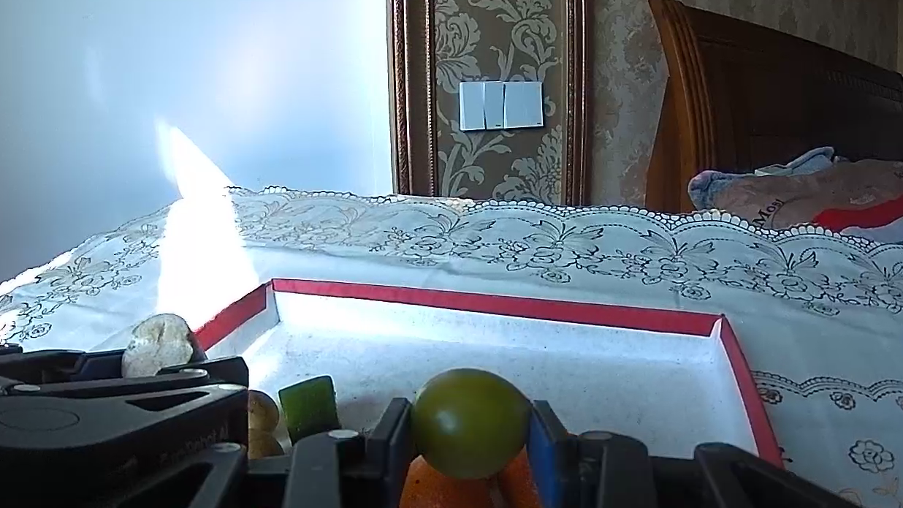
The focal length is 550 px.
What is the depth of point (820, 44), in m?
1.406
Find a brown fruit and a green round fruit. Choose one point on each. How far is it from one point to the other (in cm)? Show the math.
Brown fruit: at (446, 506), depth ≈ 18.4 cm
Green round fruit: at (470, 416), depth ≈ 12.9 cm
Difference in the image plane ≈ 4.9 cm
Depth difference = 18.4 - 12.9 = 5.5 cm
Distance = sqrt(difference in the image plane^2 + depth difference^2) = sqrt(4.9^2 + 5.5^2) = 7.4 cm
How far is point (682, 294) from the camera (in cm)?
42.3
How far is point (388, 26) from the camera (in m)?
0.830
